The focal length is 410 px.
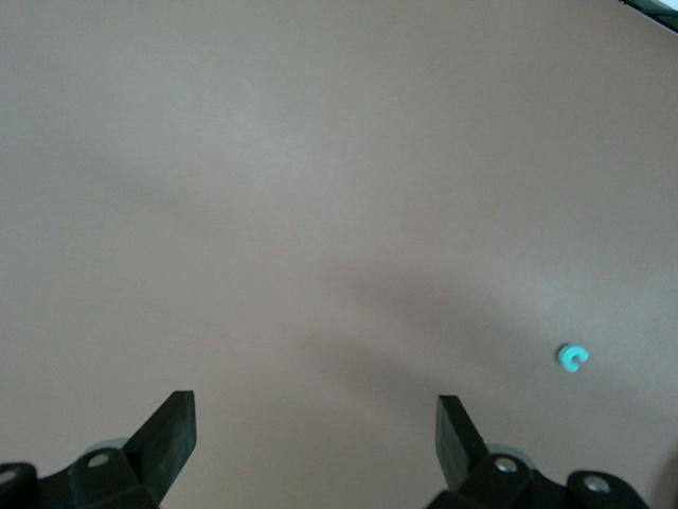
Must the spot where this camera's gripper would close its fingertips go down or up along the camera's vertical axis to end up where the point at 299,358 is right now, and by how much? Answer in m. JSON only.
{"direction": "down", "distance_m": 0.039}

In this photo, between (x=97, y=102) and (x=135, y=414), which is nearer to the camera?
(x=97, y=102)

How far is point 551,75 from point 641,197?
0.146 m

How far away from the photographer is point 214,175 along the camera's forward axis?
1.308ft

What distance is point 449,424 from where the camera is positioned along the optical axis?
128 millimetres

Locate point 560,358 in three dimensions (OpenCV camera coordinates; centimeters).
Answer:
(21.8, 9.9, 40.6)

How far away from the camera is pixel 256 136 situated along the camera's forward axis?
39.4cm

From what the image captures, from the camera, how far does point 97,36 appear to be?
387mm

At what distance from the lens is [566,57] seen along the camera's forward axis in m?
0.380

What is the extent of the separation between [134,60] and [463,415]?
425mm

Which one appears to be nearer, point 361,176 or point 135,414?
point 361,176

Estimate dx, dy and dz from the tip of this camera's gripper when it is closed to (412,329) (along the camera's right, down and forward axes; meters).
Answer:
(0.080, 0.008, 0.246)

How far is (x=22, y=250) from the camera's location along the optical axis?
411 millimetres

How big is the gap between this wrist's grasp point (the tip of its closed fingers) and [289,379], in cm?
26.5

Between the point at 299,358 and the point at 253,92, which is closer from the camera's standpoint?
the point at 253,92

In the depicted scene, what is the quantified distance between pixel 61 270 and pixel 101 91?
182mm

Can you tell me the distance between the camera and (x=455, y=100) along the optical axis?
386 mm

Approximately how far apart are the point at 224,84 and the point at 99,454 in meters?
0.359

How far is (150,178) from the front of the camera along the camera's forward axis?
1.314 feet

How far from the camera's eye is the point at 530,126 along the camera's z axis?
0.387 meters

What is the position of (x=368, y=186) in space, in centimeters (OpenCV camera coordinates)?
(2.5, -7.0, 39.6)

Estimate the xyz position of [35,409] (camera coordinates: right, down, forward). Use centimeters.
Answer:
(-32.3, 15.8, 42.8)

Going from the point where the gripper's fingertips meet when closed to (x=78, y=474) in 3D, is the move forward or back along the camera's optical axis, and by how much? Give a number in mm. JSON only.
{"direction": "back", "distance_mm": 63}

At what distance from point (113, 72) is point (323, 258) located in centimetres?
26.9

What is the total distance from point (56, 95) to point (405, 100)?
0.336 m
